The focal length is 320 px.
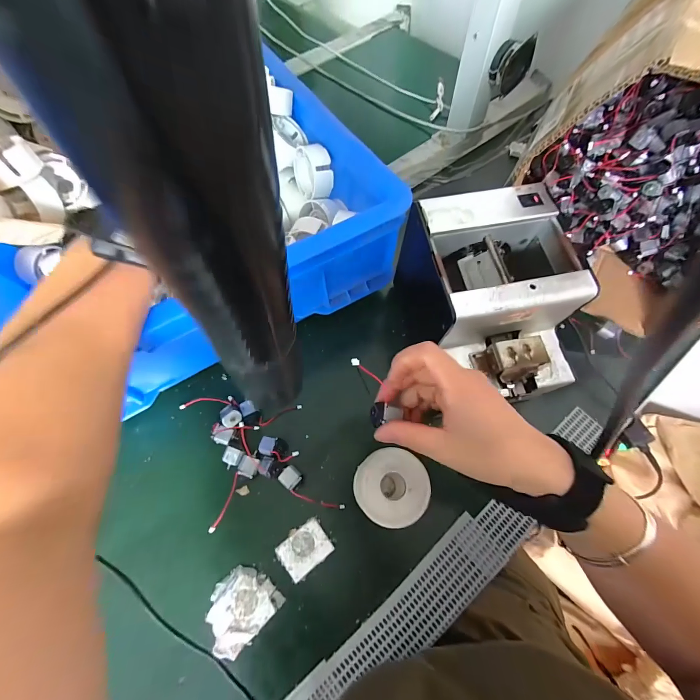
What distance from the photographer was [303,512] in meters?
0.329

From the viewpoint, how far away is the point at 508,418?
0.215 m

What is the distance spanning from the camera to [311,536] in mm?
318

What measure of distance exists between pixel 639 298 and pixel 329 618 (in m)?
0.517

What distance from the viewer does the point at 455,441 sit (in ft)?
0.698

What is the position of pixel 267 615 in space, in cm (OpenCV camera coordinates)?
(-7.5, 24.3, 29.3)

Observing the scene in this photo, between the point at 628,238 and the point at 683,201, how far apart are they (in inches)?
2.43

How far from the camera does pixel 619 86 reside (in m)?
0.231

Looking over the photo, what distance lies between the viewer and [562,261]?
28.7cm

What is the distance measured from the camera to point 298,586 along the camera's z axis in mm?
303

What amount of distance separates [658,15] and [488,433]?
0.333 m

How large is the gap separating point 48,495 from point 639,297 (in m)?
0.597

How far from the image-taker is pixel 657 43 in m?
0.214

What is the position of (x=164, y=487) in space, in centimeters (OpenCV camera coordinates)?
(-19.3, 14.4, 33.5)

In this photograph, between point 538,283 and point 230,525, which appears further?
point 230,525

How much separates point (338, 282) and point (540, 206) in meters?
0.202

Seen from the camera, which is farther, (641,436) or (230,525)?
(641,436)

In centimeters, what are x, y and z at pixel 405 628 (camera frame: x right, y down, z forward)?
(5.0, 25.3, 29.2)

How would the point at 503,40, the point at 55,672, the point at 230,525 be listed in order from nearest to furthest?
the point at 55,672 → the point at 230,525 → the point at 503,40

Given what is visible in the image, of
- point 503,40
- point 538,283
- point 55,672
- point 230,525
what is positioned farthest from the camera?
point 503,40

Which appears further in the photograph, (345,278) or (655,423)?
(655,423)

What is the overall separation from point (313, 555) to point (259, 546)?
55 mm

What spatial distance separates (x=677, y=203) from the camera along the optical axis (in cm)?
38.6
